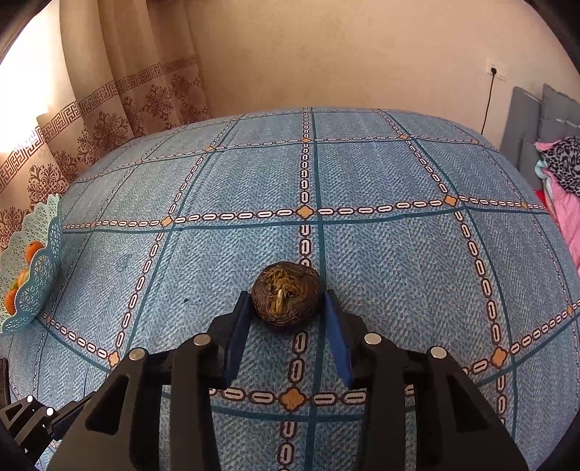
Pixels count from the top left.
Does point <242, 110> or point <306, 324> sit farther from the camera?
Answer: Point <242, 110>
Does point <463, 344> or point <239, 61> sit farther from the camera?
Answer: Point <239, 61>
Does point <453, 243> or point <433, 86> sit farther from the camera?
Answer: Point <433, 86>
I'd like to know the distance between point <306, 324> and point <433, 86>. Roughly is fine.
Answer: Roughly 120 cm
I'm wondering how far point <265, 68> is from point <242, 110>. Roughly is fine.
Answer: Roughly 25 cm
the depth at point <265, 68>? Roughly is fine.
Answer: Roughly 81 cm
how far apart point <239, 61> and point <453, 243>
Roughly is fine.
Answer: Roughly 109 cm
